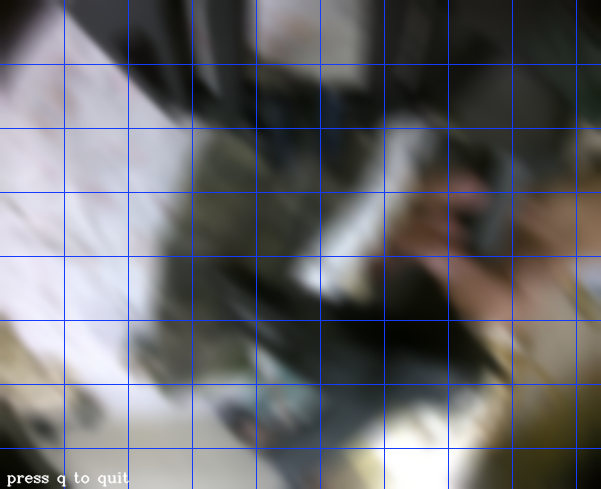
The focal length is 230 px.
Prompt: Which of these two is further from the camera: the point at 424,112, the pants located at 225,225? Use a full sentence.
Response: Of the point at 424,112 and the pants located at 225,225, the more remote from the camera is the pants located at 225,225.

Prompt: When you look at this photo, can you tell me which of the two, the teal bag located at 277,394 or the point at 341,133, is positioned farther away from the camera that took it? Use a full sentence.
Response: As for the teal bag located at 277,394 and the point at 341,133, the farther away is the teal bag located at 277,394.

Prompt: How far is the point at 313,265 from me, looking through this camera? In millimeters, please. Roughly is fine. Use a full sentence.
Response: The z-distance from the camera to the point at 313,265 is 456 millimeters.

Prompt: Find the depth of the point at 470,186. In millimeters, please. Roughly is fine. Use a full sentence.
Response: The depth of the point at 470,186 is 80 millimeters.

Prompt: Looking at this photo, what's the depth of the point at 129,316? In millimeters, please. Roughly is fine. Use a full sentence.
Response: The photo places the point at 129,316 at a depth of 337 millimeters.

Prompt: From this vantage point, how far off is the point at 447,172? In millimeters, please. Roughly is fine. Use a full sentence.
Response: In camera coordinates, the point at 447,172 has a depth of 91 millimeters.

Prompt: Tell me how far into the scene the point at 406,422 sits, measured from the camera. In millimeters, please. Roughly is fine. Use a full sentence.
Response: The range from the camera to the point at 406,422 is 2093 millimeters.

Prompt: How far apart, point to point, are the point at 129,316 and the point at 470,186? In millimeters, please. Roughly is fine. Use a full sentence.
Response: distance from the point at 129,316 to the point at 470,186 is roughly 531 millimeters

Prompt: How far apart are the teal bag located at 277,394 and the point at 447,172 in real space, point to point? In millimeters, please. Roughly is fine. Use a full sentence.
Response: The Euclidean distance from the teal bag located at 277,394 to the point at 447,172 measures 981 millimeters.

